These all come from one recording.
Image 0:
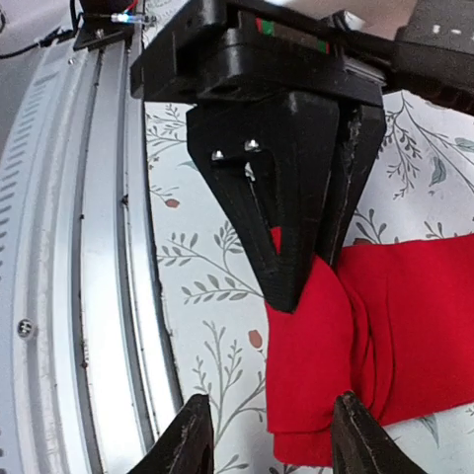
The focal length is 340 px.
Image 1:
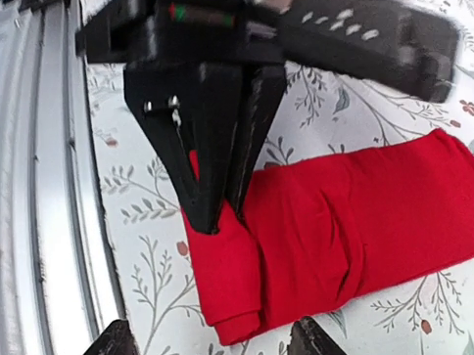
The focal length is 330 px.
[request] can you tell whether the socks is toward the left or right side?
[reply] Right
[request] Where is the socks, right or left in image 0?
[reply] Right
